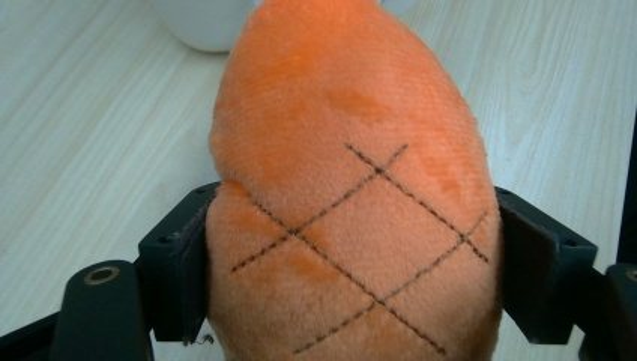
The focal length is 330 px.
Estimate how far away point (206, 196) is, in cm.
8.5
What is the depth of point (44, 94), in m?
0.215
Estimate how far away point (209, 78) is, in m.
0.217
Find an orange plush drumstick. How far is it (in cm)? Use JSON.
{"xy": [352, 224], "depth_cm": 6.2}
